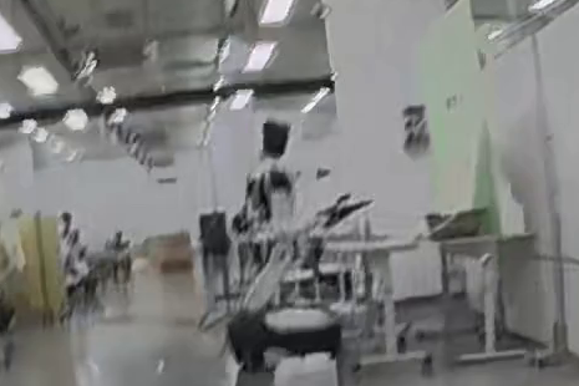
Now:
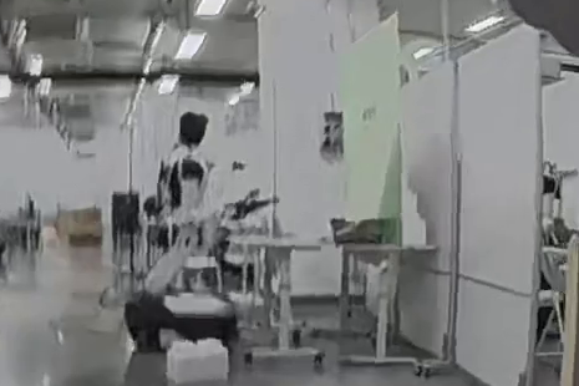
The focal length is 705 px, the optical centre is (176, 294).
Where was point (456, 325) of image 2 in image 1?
[565, 311]
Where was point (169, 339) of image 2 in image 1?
[276, 357]
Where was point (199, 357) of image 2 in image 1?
[308, 373]
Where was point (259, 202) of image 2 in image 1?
[351, 206]
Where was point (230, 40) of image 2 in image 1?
[300, 46]
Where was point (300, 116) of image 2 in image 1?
[380, 114]
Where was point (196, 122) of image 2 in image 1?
[277, 131]
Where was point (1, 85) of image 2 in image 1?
[76, 118]
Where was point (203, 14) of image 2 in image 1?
[269, 23]
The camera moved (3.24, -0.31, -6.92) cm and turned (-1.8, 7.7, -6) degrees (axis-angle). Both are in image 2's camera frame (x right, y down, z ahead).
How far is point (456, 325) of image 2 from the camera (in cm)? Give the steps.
Match in image 1: (565, 311)
Lens distortion: too large to triangulate
Depth: about 375.4 cm
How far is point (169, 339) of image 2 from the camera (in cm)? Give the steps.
Match in image 1: (276, 357)
Lens distortion: small
With the camera's turn undone = (276, 357) rotated by (1.8, -7.7, 6) degrees = (175, 339)
Parallax in x = 175 - 169 = 6 px, too small to triangulate
Depth: about 426.3 cm
